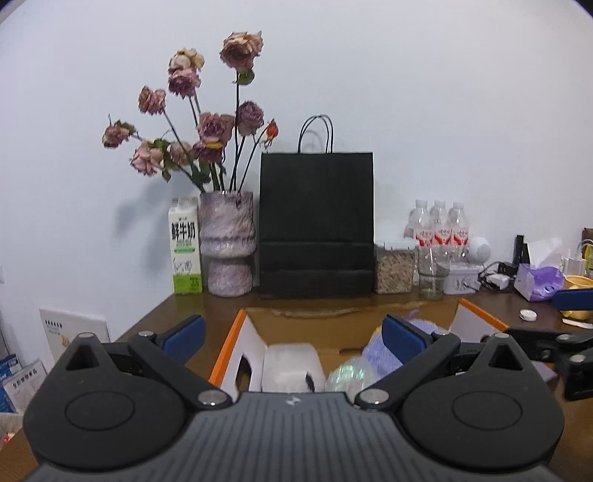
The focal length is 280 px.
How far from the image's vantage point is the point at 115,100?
25.97 inches

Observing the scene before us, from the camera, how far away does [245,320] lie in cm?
34.7

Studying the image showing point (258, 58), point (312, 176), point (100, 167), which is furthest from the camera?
point (100, 167)

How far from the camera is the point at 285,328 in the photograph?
1.220ft

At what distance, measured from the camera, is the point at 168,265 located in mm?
740

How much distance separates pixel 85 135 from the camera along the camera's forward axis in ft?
2.223

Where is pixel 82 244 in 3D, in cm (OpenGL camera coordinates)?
(-71.5, 1.3, -73.5)

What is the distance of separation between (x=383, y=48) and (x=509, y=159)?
0.531 m

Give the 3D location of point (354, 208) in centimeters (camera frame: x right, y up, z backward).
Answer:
(13.1, 8.7, -59.6)

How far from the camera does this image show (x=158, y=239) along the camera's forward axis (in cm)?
72.9

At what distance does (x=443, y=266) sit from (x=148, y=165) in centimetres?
70.2

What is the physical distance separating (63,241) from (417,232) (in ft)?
3.760

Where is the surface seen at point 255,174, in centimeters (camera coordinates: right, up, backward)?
(-9.9, 18.8, -68.5)

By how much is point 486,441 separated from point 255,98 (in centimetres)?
78.2

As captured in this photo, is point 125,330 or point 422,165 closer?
point 422,165

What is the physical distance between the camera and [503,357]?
0.074 m

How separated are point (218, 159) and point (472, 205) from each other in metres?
0.705

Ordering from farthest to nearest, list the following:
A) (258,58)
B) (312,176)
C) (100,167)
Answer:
(100,167) > (258,58) > (312,176)

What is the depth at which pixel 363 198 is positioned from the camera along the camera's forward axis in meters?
0.590

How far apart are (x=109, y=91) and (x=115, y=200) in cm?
38.4

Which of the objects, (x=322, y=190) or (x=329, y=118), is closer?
(x=322, y=190)

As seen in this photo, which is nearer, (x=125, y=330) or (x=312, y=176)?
(x=312, y=176)

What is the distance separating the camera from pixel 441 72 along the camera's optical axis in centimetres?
63.1
